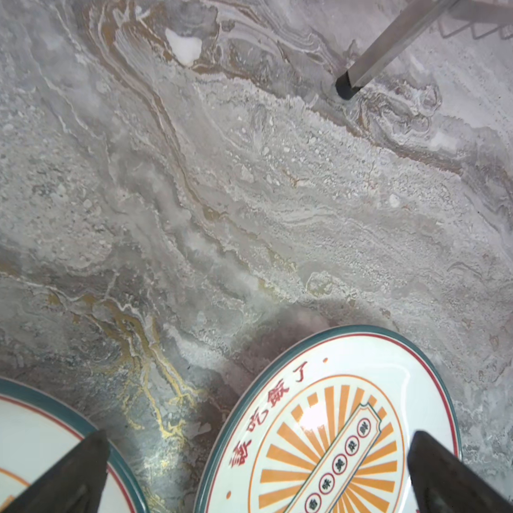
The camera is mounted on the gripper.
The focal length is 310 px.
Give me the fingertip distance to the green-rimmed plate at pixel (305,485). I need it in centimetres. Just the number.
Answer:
13.2
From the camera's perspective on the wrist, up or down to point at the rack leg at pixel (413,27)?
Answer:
up
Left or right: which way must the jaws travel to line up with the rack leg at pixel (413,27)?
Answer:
right
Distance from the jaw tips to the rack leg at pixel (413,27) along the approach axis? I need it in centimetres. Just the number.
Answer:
14.4
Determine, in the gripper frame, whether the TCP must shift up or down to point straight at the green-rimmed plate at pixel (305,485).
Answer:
down
